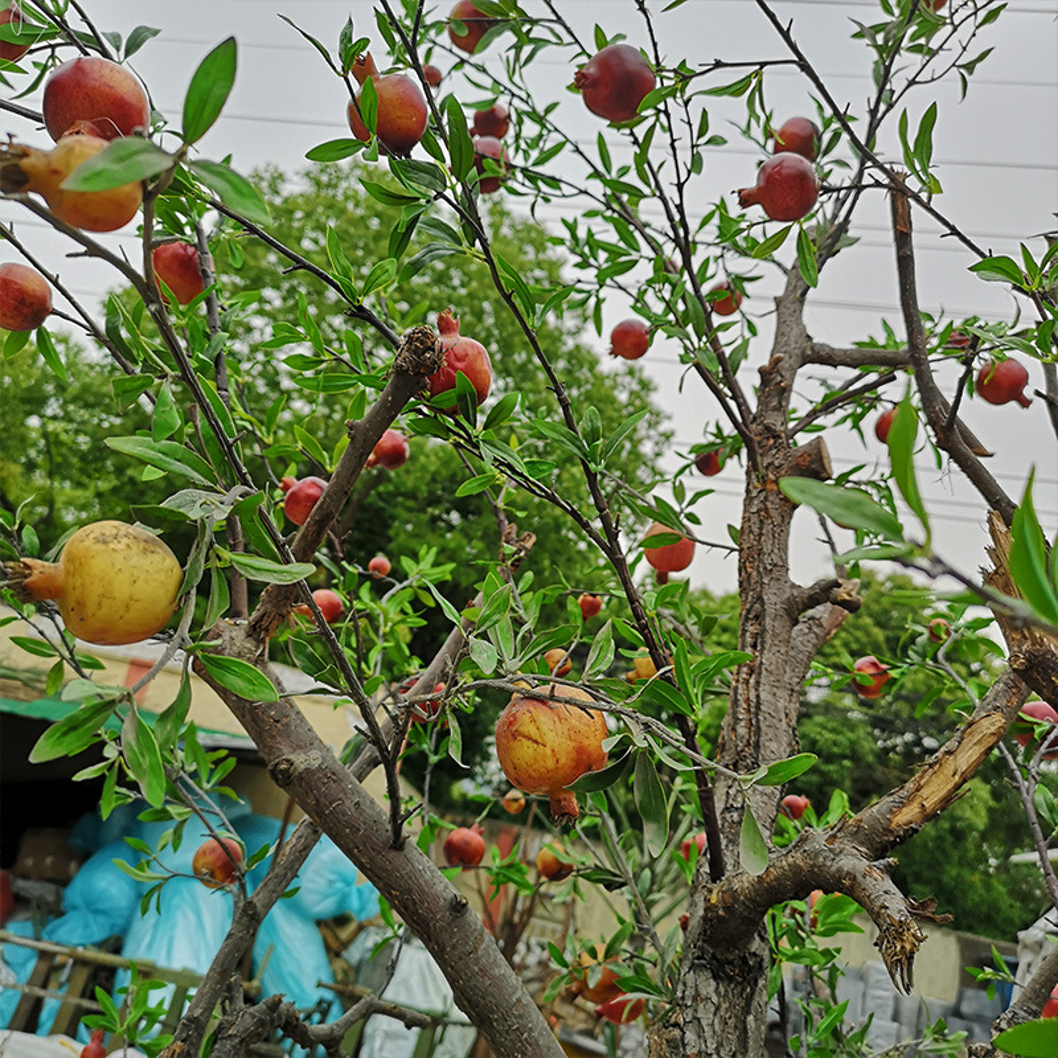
<question>Would you mind estimating how wide the red pomegranate near 550,746 is (m)?</question>
<answer>about 0.062 metres</answer>
<question>If I'm looking through this camera, how far away is the green leaf near 906,458 (m)?</question>
<answer>about 0.469 metres</answer>
<question>How long is the green leaf near 906,458 (m)?</question>
<answer>about 0.052 metres</answer>
<question>Straight-line distance, the green leaf near 906,458 to the red pomegranate near 550,746 (m)?</question>
<answer>about 0.363 metres</answer>
